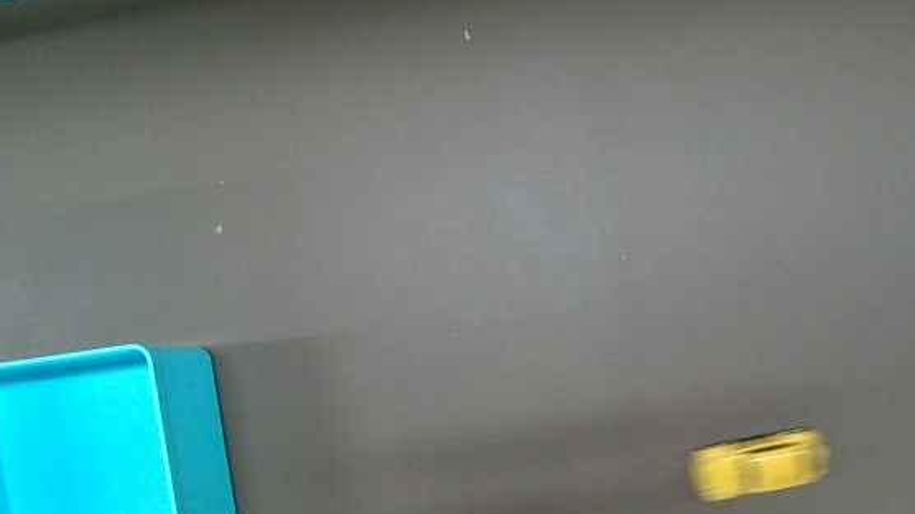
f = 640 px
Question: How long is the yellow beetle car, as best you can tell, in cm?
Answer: 12.4

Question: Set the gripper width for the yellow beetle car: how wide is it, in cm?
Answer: 4.9

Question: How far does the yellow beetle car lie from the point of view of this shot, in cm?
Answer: 56.0

